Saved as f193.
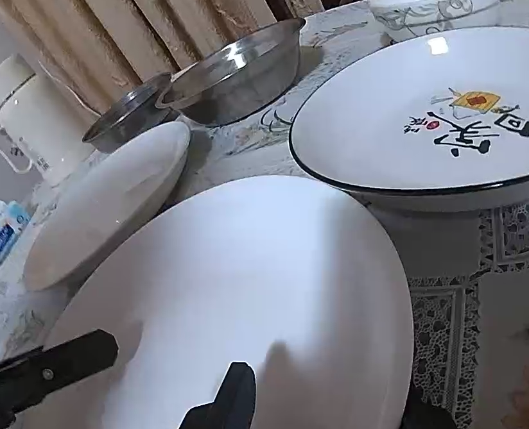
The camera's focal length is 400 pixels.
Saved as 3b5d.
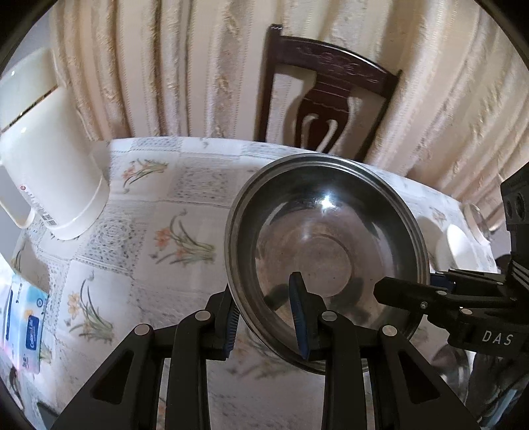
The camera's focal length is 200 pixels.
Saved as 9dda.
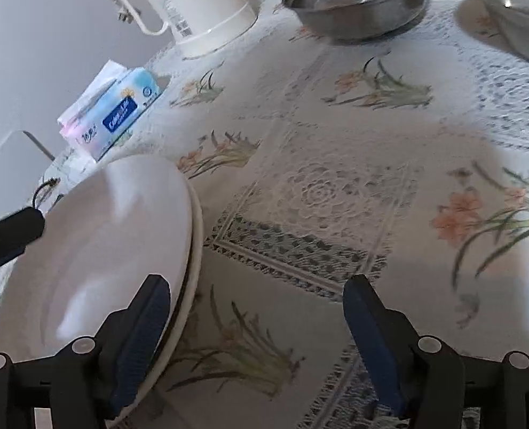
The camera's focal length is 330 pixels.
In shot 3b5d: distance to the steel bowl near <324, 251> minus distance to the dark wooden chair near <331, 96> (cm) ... -31.9
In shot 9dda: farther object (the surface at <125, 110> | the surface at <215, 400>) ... surface at <125, 110>
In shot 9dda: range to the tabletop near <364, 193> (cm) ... 16.3
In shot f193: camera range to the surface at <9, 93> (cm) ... 55.2
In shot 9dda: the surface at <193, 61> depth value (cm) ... 41.0
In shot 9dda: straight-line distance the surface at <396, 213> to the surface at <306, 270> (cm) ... 5.1
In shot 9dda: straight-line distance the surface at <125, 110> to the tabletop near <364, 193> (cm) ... 31.3
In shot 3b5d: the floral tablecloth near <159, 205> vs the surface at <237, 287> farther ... floral tablecloth near <159, 205>
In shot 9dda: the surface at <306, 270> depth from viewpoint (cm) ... 15.2
